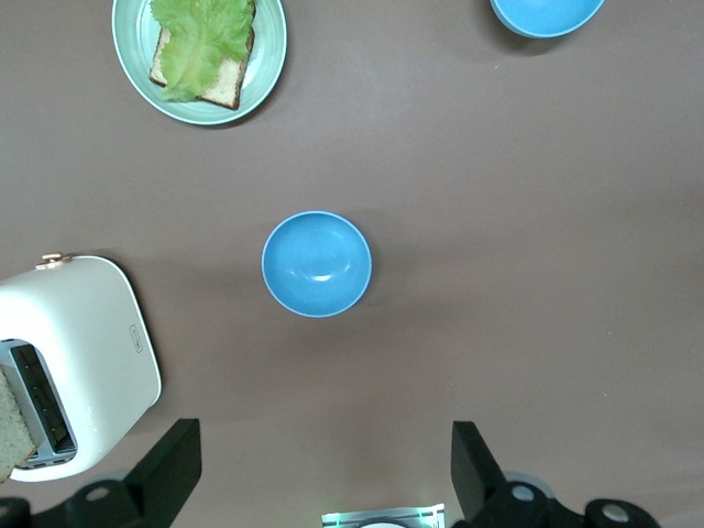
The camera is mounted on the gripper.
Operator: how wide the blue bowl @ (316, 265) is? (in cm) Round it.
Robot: 14 centimeters
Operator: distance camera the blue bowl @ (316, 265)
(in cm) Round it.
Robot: 57 centimeters
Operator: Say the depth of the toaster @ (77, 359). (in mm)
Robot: 448 millimeters
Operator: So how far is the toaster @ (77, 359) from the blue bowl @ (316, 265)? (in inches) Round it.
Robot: 11 inches
